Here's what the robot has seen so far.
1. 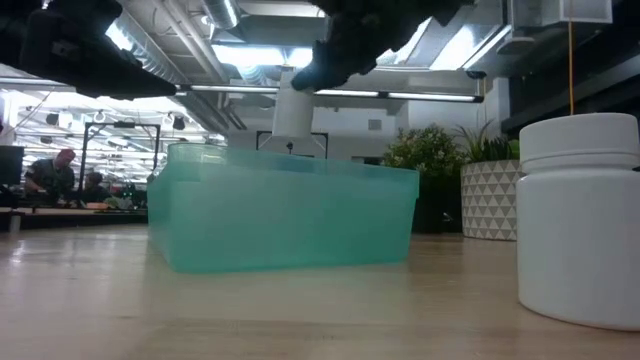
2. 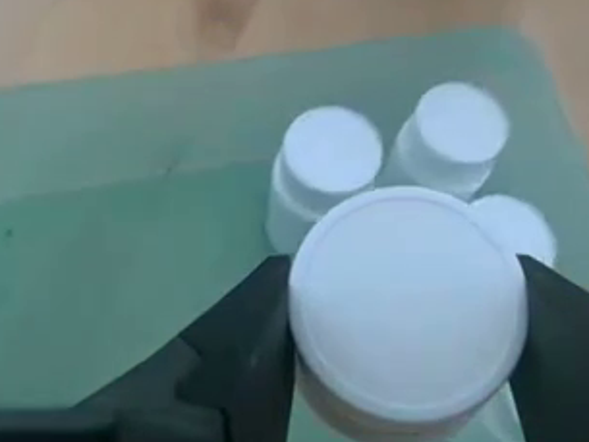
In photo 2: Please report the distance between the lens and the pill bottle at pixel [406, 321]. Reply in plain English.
9.2 centimetres from the camera.

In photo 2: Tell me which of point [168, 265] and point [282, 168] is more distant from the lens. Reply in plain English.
Point [168, 265] lies farther out.

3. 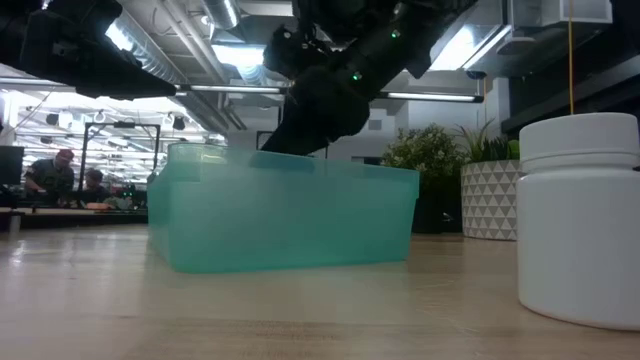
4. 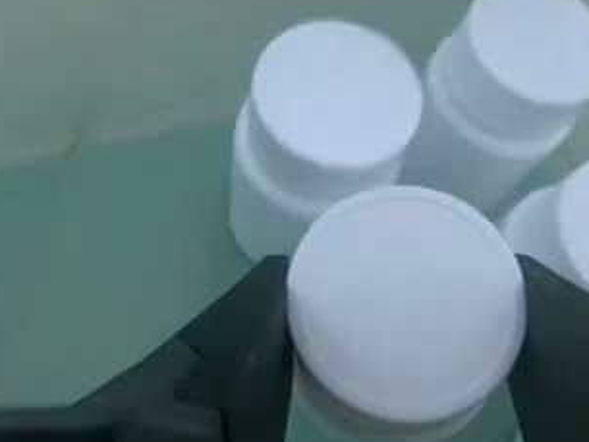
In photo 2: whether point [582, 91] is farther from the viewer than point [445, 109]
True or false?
true

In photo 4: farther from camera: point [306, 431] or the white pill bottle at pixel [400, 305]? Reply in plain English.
Point [306, 431] is more distant.

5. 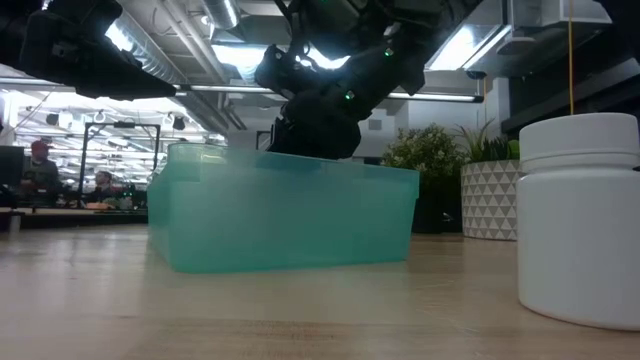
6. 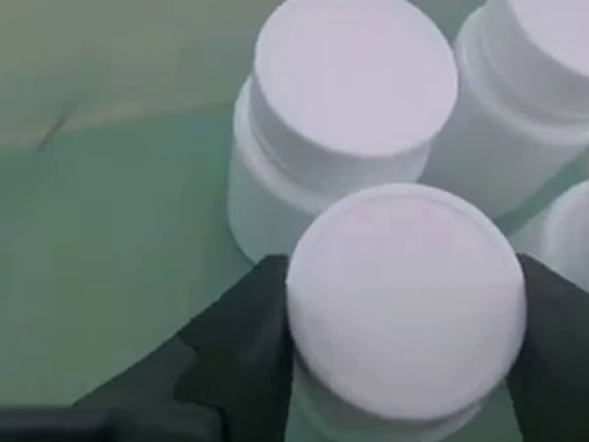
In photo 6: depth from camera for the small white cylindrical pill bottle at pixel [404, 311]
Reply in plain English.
9.2 centimetres from the camera.

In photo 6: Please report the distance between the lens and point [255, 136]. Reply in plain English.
I'd estimate 11.8 centimetres.

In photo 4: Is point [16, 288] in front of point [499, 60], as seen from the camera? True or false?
false

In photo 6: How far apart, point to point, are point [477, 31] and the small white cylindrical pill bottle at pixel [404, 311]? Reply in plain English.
About 6.9 centimetres, straight-line.

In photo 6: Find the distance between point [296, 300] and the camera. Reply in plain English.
Around 9.3 centimetres.

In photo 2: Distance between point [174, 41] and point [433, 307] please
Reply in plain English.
Close to 26.9 centimetres.

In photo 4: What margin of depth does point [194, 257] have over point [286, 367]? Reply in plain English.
8.8 centimetres farther.

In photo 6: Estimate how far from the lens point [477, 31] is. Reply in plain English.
Somewhere near 12.9 centimetres.

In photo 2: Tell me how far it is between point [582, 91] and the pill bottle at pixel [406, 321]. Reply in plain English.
Just about 29.7 centimetres.

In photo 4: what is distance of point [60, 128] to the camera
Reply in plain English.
19.2 centimetres, roughly.

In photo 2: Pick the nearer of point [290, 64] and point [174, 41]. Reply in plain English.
Going with point [290, 64].

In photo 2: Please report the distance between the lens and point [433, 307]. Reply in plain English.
Approximately 9.2 centimetres.

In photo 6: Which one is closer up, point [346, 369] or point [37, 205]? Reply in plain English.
Going with point [346, 369].

